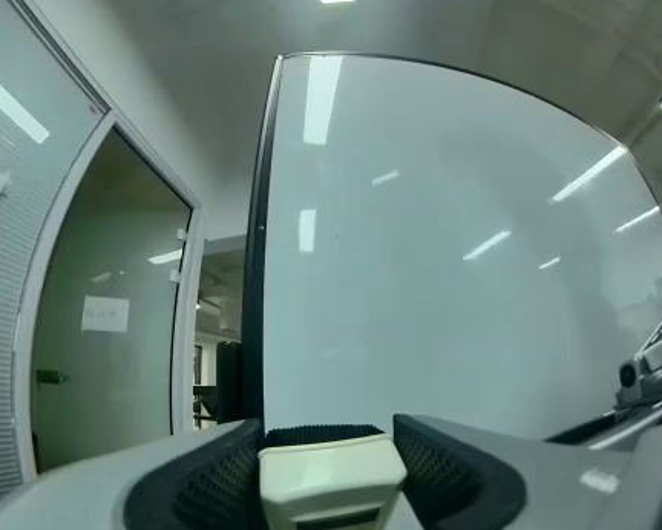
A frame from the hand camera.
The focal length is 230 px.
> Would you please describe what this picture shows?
A gripper with dark, textured fingers holds a pale block in front of a large whiteboard reflecting ceiling lights, with a glass door bearing a paper sign on the left.
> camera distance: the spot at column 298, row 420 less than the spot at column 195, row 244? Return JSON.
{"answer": true}
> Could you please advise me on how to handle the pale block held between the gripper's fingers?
Keep a firm, even grip on its two sides, leaving the dark, ridged face pointing away from the gripper clear.
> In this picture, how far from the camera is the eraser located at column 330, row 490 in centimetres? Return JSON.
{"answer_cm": 5}
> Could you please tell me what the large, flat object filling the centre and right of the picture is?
It appears to be a whiteboard with a glossy, blank surface and a dark frame along its left edge.
